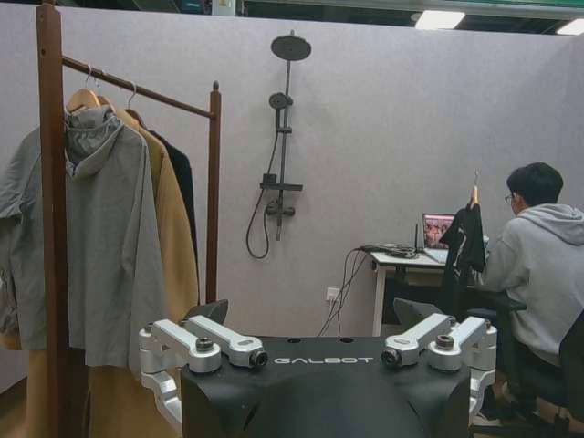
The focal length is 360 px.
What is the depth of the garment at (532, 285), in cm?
143.0
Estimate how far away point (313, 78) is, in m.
2.349
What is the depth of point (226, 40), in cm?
233.0
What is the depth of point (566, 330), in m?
1.340
